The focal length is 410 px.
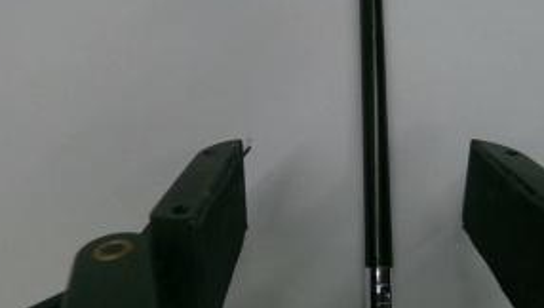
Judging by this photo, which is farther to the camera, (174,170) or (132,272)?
(174,170)

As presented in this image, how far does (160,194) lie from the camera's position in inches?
4.97

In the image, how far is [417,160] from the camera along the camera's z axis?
0.381 feet

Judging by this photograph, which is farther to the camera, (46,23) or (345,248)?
(46,23)

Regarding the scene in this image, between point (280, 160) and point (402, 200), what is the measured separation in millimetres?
37

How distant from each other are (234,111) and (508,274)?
86 mm

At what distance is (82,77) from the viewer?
0.141 meters

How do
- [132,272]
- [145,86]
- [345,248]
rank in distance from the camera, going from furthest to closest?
[145,86] → [345,248] → [132,272]

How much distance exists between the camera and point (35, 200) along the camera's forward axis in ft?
0.434

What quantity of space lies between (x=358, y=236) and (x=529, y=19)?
0.285 feet

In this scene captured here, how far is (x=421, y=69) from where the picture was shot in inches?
4.84

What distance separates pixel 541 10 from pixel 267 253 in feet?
0.371

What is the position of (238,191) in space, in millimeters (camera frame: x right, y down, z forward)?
(-7, 8, 92)

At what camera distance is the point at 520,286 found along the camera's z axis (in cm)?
7.2

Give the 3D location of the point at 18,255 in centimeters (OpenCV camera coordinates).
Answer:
(-7.4, 3.0, 12.9)

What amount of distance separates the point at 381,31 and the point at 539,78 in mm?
50

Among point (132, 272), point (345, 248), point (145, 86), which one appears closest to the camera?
point (132, 272)

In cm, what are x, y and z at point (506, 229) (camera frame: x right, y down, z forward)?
(4.5, 1.4, 7.5)

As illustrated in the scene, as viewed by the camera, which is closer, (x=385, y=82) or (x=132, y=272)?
(x=132, y=272)

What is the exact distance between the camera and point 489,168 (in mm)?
80

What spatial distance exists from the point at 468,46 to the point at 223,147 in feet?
0.274

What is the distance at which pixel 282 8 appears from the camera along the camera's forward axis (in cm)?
13.6

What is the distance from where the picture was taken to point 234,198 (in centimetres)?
8.9
